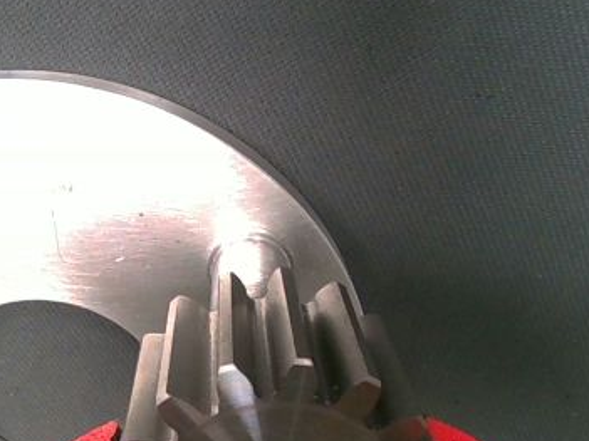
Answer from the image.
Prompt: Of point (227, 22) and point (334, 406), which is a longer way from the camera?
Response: point (227, 22)

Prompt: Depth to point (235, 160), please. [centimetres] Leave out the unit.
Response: 11.5

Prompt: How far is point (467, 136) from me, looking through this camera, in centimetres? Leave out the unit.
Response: 12.4

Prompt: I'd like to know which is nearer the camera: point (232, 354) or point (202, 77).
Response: point (232, 354)

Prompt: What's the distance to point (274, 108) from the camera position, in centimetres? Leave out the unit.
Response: 11.8

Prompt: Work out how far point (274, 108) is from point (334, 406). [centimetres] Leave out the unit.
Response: 6.1

